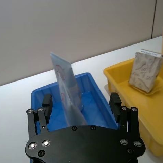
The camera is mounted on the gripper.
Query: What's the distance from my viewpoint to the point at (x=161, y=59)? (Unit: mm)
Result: 308 millimeters or so.
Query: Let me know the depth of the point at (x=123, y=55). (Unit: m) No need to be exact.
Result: The point at (x=123, y=55) sits about 0.57 meters away.
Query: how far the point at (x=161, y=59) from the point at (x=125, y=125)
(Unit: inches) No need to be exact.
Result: Looks like 9 inches.
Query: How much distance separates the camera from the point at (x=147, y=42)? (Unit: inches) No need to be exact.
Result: It's 25 inches away.
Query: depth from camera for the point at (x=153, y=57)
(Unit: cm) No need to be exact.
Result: That's 32 centimeters.
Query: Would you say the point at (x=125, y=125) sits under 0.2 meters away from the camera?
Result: Yes
